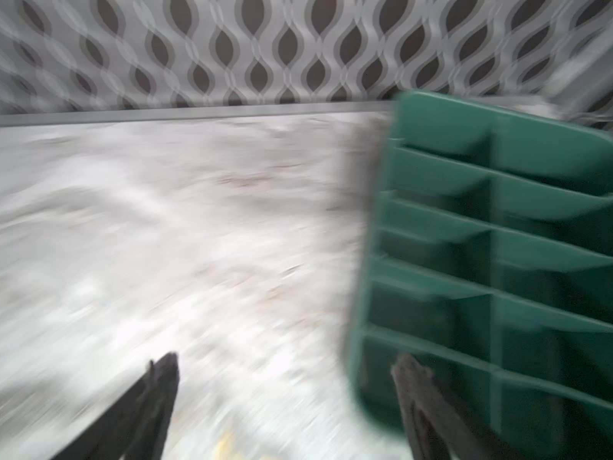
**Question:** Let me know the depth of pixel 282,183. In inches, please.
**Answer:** Maybe 13.2 inches.

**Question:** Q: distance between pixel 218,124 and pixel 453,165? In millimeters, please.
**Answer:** It comes to 298 millimeters.

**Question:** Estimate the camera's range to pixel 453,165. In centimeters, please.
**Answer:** Maybe 27.9 centimeters.

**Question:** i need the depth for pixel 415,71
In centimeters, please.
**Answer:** The depth is 37.9 centimeters.

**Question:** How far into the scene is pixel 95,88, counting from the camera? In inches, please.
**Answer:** Around 13.7 inches.

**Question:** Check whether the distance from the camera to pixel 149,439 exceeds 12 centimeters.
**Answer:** no

